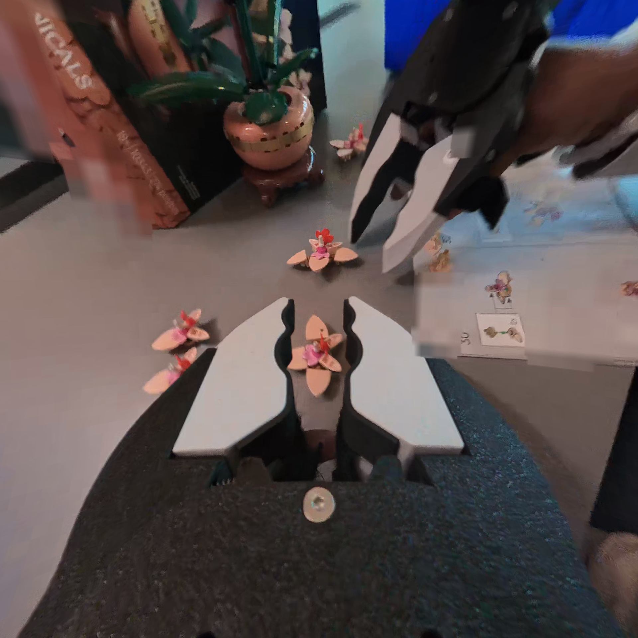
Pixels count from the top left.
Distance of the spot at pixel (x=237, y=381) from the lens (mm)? 81 mm.
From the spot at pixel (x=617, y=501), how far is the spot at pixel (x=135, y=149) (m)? 0.425 m.
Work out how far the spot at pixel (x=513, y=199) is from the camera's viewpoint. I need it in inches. 9.6 in.
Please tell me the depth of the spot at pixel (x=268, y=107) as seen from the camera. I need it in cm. 20.0 cm.
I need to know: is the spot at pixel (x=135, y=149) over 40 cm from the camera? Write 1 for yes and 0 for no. 0
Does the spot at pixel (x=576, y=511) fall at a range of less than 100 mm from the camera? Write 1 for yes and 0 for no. 0
